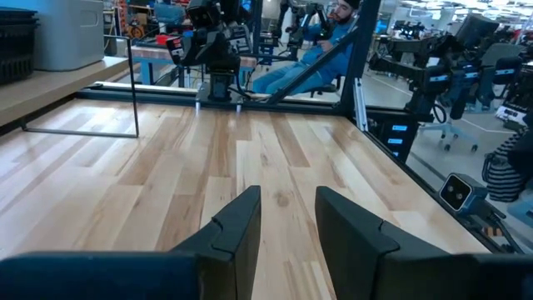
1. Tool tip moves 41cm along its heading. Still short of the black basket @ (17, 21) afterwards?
No
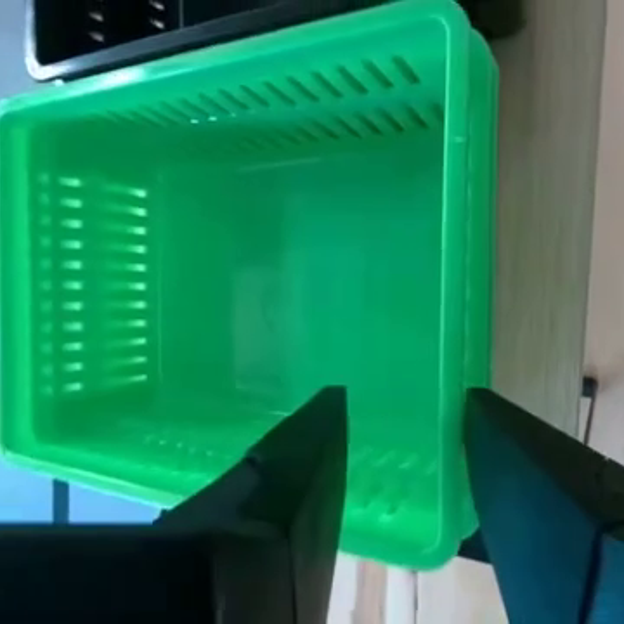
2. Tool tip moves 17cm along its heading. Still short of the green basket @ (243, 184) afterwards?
No
